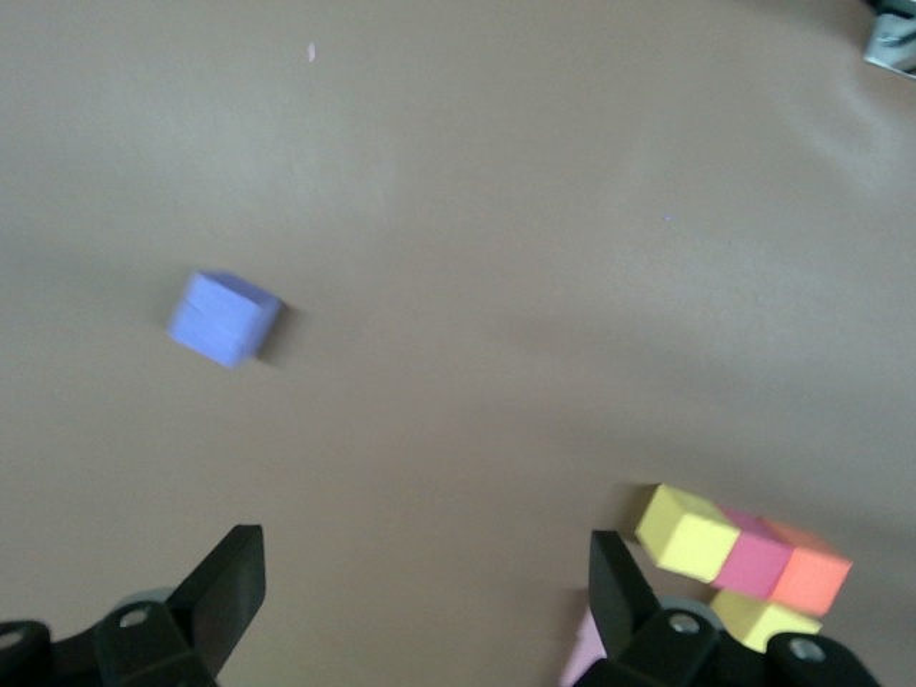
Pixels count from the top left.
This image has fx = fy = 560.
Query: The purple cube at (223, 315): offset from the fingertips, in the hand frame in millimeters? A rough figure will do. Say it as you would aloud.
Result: one hundred ninety-four millimetres left; sixty-four millimetres up; three hundred fourteen millimetres forward
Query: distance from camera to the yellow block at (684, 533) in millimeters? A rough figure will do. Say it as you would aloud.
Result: five hundred eleven millimetres
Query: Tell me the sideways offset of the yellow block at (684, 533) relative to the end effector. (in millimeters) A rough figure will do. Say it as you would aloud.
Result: two hundred sixteen millimetres right
